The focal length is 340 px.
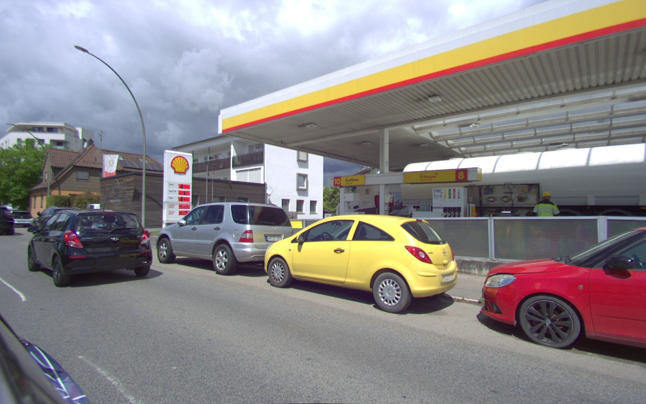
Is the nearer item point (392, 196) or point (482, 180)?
point (482, 180)

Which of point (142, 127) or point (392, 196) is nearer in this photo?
point (392, 196)

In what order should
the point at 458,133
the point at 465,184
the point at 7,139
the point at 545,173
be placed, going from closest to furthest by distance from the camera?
1. the point at 545,173
2. the point at 465,184
3. the point at 458,133
4. the point at 7,139

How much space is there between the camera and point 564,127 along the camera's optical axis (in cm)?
1609

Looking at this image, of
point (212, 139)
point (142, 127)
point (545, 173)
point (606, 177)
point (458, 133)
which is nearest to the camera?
point (606, 177)

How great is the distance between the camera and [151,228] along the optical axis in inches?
273

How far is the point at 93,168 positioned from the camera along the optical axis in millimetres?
39357

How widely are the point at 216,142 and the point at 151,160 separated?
1837 cm

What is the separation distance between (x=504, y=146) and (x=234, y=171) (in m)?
23.7

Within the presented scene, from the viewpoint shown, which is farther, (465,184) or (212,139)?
(212,139)

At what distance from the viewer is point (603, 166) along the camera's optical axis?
10957 mm

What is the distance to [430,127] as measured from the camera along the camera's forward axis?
15493 millimetres

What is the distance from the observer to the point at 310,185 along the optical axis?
35.1 meters

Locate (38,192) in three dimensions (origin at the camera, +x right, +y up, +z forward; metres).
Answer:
(-32.02, 0.96, 38.39)

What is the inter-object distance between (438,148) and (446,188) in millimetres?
7859

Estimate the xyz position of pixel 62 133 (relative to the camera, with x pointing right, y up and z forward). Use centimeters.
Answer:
(-5885, 1494, 7717)

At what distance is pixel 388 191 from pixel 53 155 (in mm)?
43062

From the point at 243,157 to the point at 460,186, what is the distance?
25.4 metres

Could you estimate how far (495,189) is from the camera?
1284cm

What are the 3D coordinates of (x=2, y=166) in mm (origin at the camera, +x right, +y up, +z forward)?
(-39174, 4137, 41674)

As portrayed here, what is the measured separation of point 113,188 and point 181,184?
6643 mm

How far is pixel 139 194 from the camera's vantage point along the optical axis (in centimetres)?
2221

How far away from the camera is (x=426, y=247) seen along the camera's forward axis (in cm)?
502
